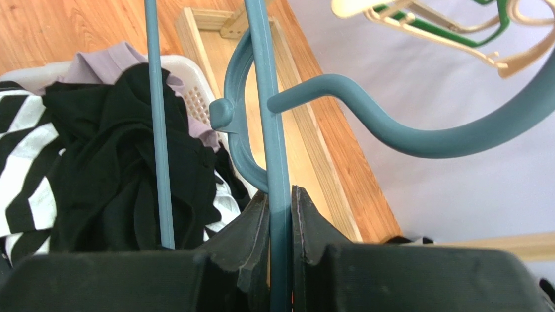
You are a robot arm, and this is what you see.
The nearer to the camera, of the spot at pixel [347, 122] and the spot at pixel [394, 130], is the spot at pixel [394, 130].
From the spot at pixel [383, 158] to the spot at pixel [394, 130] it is 78.3 cm.
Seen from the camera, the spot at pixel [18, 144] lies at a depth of 31.6 cm.
